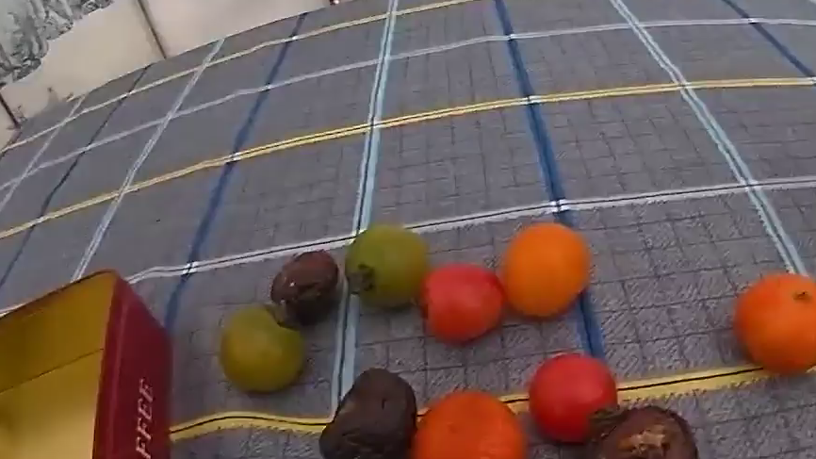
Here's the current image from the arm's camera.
A person stands across from the camera looking straight at it. To that person, is the dark brown wrinkled fruit at 368,432 on the left or right side of the red tomato at 573,385?
[1] right
[2] left
Answer:
[1]
Suppose something hits the dark brown wrinkled fruit at 368,432 on the side next to the red tomato at 573,385. Does the dark brown wrinkled fruit at 368,432 move right or left in the image?
[1] right
[2] left
Answer:
[2]
